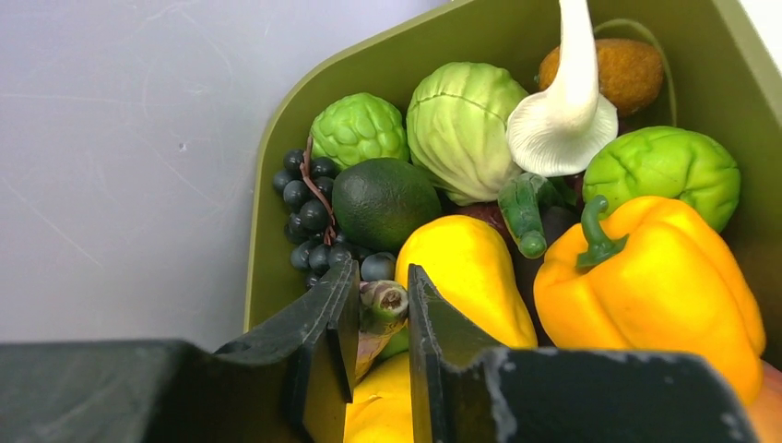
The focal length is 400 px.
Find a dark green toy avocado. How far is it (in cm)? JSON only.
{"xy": [383, 197], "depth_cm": 22.4}
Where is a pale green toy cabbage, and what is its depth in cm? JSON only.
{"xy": [456, 121], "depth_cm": 24.2}
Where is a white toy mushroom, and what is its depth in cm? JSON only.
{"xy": [563, 129], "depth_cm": 21.6}
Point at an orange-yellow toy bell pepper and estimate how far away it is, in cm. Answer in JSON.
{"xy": [656, 268], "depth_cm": 13.7}
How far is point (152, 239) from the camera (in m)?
0.227
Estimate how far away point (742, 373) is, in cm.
13.9
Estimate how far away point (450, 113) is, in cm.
24.2
